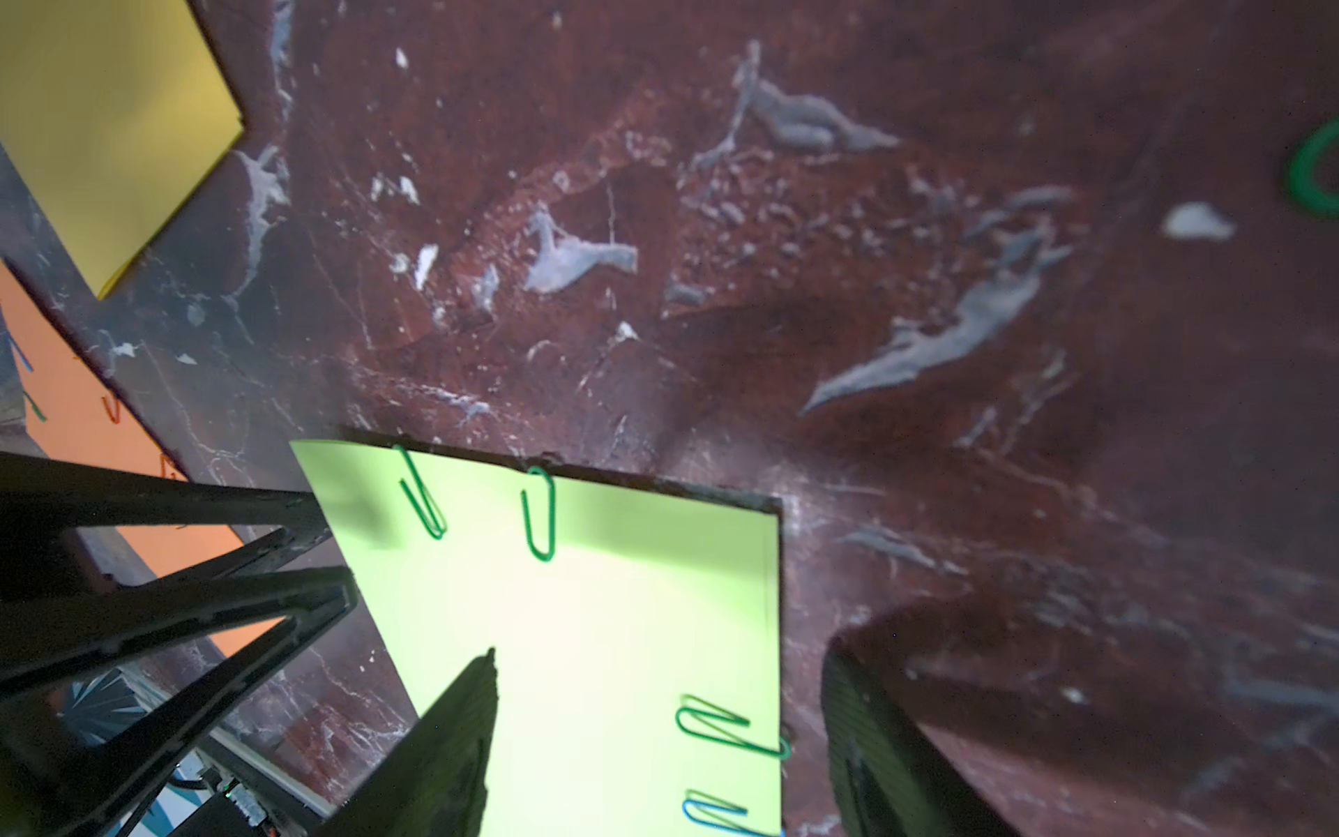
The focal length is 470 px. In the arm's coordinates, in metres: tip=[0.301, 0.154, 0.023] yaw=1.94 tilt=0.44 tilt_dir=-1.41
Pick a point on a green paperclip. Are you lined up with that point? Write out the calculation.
Green paperclip: pixel (722, 713)
Going straight down, the gripper lands at: (688, 625)
Offset right in the picture ≈ 0.009 m
Offset up in the picture ≈ -0.023 m
Picture right, in the arm's axes = (cos(yaw), sin(yaw)) = (cos(1.94), sin(1.94)) = (-0.361, 0.933)
Picture up, in the arm's axes = (-sin(yaw), cos(yaw)) = (-0.933, -0.361)
Move = offset right × picture right + offset up × picture up = 0.009 × (-0.361, 0.933) + (-0.023) × (-0.933, -0.361) = (0.018, 0.017) m
Goal = tip + move = (0.301, 0.154) + (0.018, 0.017) = (0.319, 0.171) m
Distance to move = √(0.018² + 0.017²) = 0.025 m
Lined up (within 0.02 m)? 0.025 ≥ 0.02, so no
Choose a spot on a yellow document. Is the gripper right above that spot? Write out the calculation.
Yellow document: pixel (625, 626)
Going straight down, the gripper lands at: (688, 625)
Offset right in the picture ≈ -0.017 m
Offset up in the picture ≈ -0.007 m
Picture right, in the arm's axes = (cos(yaw), sin(yaw)) = (cos(1.94), sin(1.94)) = (-0.361, 0.933)
Picture up, in the arm's axes = (-sin(yaw), cos(yaw)) = (-0.933, -0.361)
Move = offset right × picture right + offset up × picture up = -0.017 × (-0.361, 0.933) + (-0.007) × (-0.933, -0.361) = (0.013, -0.013) m
Goal = tip + move = (0.301, 0.154) + (0.013, -0.013) = (0.314, 0.141) m
Distance to move = √(0.013² + (-0.013)²) = 0.018 m
Lined up (within 0.02 m)? 0.018 < 0.02, so yes
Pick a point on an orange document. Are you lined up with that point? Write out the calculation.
Orange document: pixel (100, 440)
Going straight down, the gripper lands at: (688, 625)
Offset right in the picture ≈ -0.335 m
Offset up in the picture ≈ -0.024 m (as if seen from straight overhead; perspective puts the point's pixel above the landing spot)
Picture right, in the arm's axes = (cos(yaw), sin(yaw)) = (cos(1.94), sin(1.94)) = (-0.361, 0.933)
Picture up, in the arm's axes = (-sin(yaw), cos(yaw)) = (-0.933, -0.361)
Move = offset right × picture right + offset up × picture up = -0.335 × (-0.361, 0.933) + (-0.024) × (-0.933, -0.361) = (0.143, -0.304) m
Goal = tip + move = (0.301, 0.154) + (0.143, -0.304) = (0.444, -0.150) m
Distance to move = √(0.143² + (-0.304)²) = 0.336 m
Lined up (within 0.02 m)? 0.336 ≥ 0.02, so no
